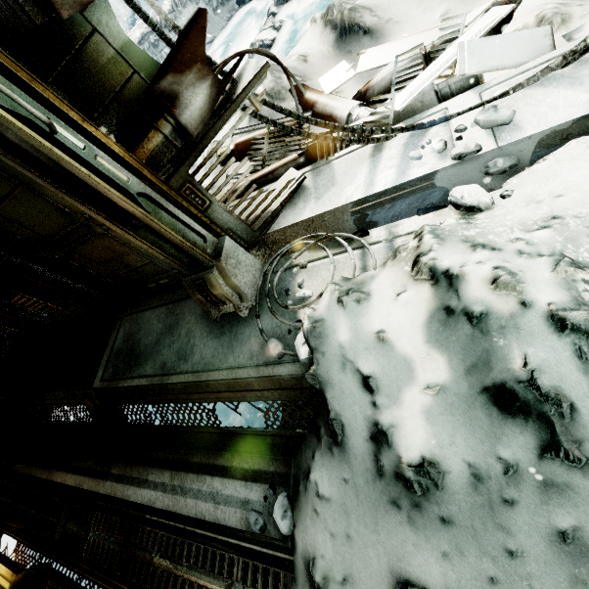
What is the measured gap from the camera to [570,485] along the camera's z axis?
1167 mm

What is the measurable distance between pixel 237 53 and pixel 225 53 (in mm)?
10498

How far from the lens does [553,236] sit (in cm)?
131

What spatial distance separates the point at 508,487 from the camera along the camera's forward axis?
4.10 ft

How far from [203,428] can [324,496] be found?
3.85ft

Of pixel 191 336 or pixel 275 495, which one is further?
pixel 191 336

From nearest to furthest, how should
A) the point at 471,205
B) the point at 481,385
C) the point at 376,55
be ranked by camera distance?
the point at 481,385
the point at 471,205
the point at 376,55

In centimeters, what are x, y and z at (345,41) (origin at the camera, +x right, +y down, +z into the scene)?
(64, -316, 388)

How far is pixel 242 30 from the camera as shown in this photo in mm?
10249

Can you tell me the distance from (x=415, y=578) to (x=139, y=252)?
104 inches

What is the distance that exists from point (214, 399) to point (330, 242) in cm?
142

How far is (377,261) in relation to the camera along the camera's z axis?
1.91 meters

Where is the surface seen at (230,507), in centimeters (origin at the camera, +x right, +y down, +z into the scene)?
(-46, 152, 225)

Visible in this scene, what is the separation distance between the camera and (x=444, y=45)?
243 centimetres

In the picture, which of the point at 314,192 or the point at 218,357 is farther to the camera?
the point at 314,192

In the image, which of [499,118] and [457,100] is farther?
[457,100]

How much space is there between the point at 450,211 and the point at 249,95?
147 cm

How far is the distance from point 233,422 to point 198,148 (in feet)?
14.5

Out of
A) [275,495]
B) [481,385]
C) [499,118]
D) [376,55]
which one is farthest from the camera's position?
[376,55]

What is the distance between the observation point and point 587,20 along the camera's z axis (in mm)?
2153

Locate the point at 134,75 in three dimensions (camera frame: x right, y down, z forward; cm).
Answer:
(-93, -128, 178)

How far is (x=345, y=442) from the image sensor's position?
164cm

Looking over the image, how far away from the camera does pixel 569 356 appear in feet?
3.65
